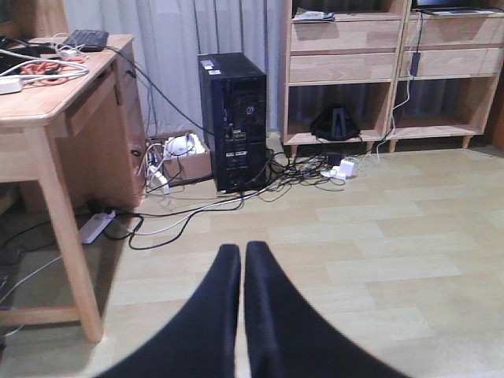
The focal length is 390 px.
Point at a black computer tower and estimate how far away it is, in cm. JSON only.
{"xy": [231, 82], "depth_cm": 169.0}
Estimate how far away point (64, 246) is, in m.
1.030
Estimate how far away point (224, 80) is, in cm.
168.2
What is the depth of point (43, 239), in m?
1.653
